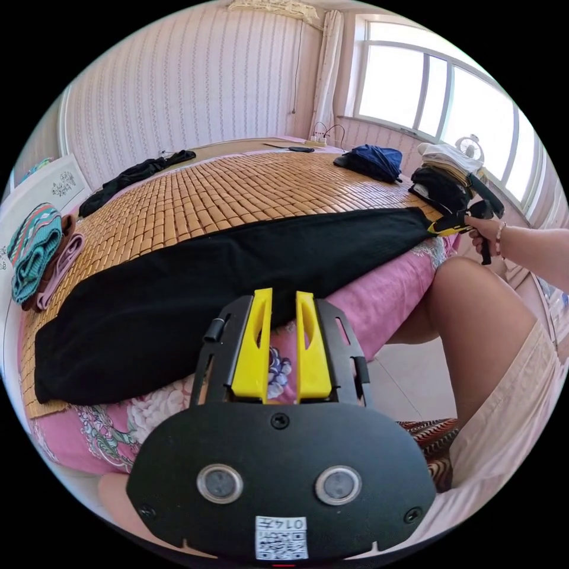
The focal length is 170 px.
I need to know if the spot at column 239, row 378 is closer than 10 cm to the camera. True or false?
Answer: True
the spot at column 406, row 404 or the spot at column 384, row 214 nearer to camera
Answer: spot at column 384, row 214
Please determine whether the spot at column 301, row 146 is closer to the camera than the spot at column 377, row 301. True or false?
Answer: False
The spot at column 387, row 262 or the spot at column 291, row 421: which one is nearer the camera?
Answer: spot at column 291, row 421
